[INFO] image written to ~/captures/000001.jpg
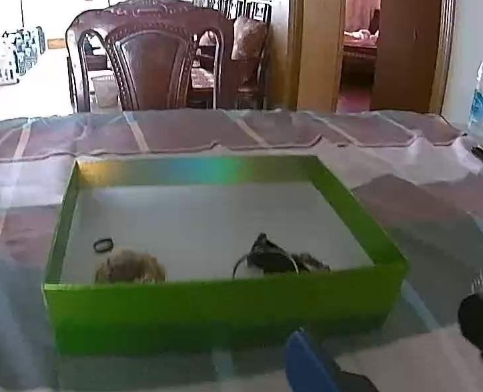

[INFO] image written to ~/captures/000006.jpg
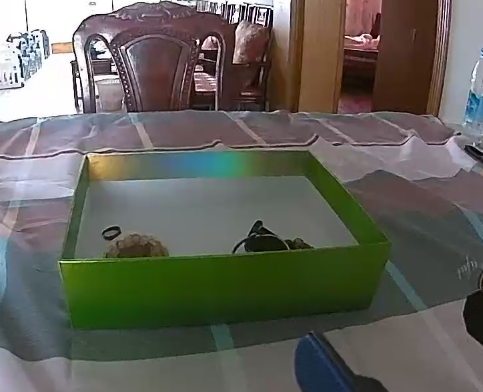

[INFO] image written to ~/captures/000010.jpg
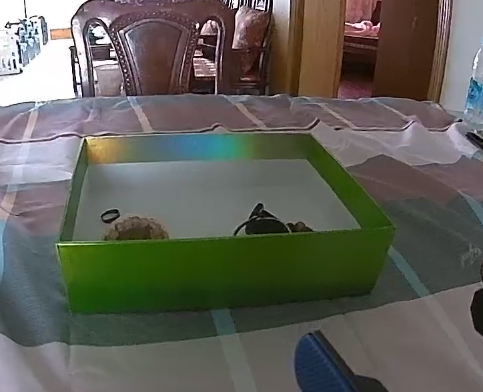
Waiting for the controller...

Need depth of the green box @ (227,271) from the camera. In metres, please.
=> 0.312 m
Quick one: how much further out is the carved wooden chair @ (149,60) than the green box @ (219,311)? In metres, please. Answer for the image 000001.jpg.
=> 0.755 m
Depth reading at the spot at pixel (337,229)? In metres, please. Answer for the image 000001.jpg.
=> 0.424 m
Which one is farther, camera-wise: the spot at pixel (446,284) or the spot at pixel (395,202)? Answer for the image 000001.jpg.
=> the spot at pixel (395,202)
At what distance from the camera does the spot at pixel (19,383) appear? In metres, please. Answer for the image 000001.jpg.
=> 0.239 m
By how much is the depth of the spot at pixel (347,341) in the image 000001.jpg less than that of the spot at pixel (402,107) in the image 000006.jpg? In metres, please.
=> 2.881 m
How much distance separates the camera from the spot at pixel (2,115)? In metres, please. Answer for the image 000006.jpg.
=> 3.241 m
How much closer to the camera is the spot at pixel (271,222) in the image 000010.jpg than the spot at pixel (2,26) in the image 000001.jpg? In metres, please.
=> 4.186 m
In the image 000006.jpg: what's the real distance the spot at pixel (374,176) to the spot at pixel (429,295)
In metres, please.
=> 0.256 m
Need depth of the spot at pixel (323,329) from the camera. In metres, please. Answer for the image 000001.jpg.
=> 0.320 m
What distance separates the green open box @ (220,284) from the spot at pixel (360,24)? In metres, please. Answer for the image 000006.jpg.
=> 6.381 m
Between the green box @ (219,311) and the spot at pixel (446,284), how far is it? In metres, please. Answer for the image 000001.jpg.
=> 0.278 m
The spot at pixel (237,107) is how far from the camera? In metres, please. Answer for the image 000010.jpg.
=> 0.817 m
